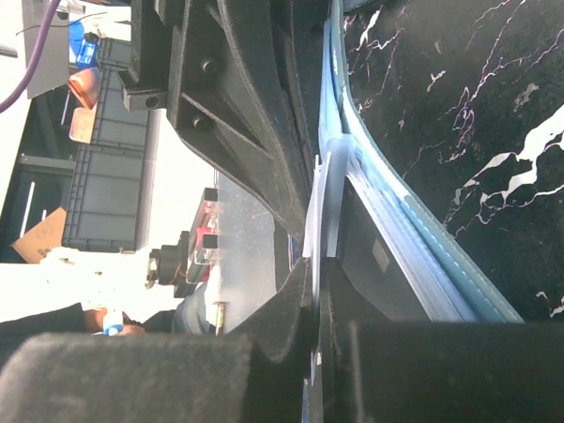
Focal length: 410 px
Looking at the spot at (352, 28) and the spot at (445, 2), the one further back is the spot at (352, 28).
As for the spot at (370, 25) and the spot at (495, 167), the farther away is the spot at (370, 25).
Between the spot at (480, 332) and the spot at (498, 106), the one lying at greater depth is the spot at (498, 106).
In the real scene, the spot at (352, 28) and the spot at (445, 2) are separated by 118 mm, point to point.
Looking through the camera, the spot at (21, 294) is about 2098 mm away.
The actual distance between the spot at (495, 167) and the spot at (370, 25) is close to 173 mm.
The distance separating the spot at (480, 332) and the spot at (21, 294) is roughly 2459 mm.
